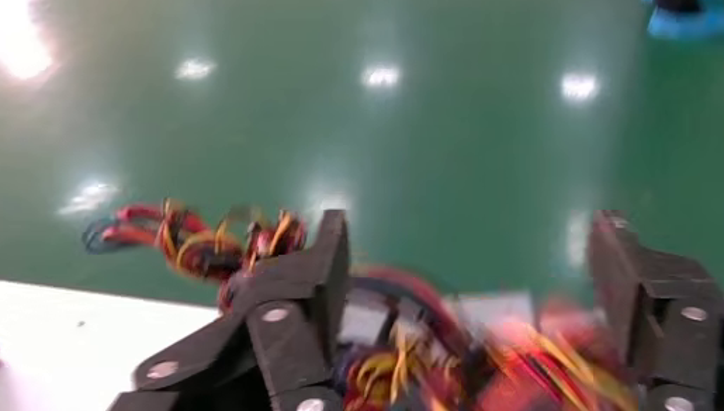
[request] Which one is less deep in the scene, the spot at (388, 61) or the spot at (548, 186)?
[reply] The spot at (548, 186).
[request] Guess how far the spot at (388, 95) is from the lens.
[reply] 7.4 feet.
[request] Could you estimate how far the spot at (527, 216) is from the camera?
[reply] 5.9 feet.
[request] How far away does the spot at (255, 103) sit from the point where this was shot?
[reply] 7.4 feet.
